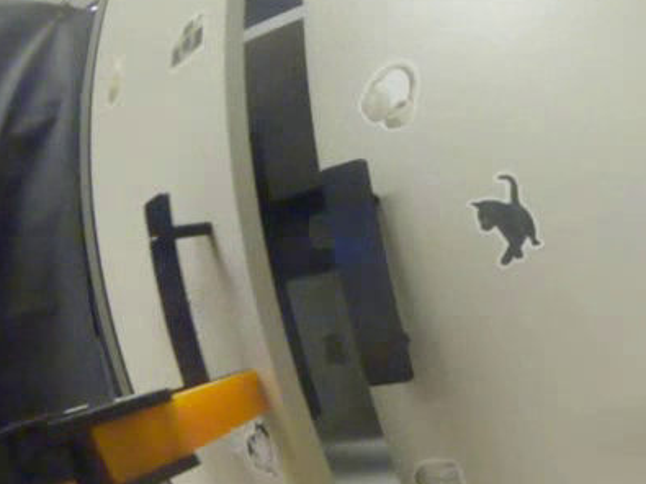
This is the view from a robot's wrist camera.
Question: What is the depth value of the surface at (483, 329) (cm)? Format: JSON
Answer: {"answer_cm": 30}

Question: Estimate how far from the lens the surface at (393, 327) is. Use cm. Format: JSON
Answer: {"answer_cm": 30}

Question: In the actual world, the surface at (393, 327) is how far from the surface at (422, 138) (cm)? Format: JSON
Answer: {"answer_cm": 13}

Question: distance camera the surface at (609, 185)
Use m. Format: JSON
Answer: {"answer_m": 0.26}

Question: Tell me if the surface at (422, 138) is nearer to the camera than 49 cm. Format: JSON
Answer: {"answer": true}

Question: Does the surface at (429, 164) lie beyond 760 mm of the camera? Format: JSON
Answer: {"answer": false}

